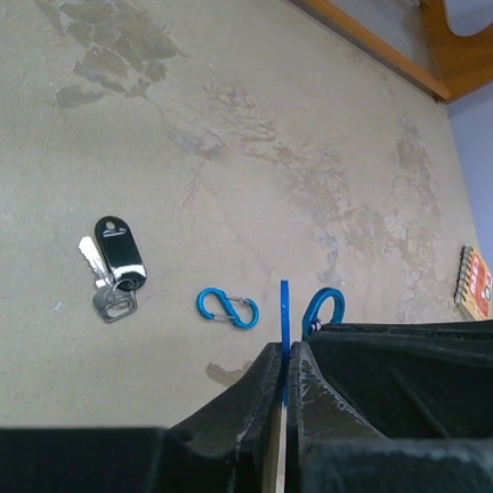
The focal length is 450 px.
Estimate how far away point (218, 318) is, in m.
0.317
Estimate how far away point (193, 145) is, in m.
0.337
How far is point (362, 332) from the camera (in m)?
0.172
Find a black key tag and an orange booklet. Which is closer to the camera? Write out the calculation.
Black key tag: at (114, 236), depth ≈ 27.5 cm
Orange booklet: at (474, 293), depth ≈ 60.1 cm
Comparison: 27.5 < 60.1
Closer to the camera: black key tag
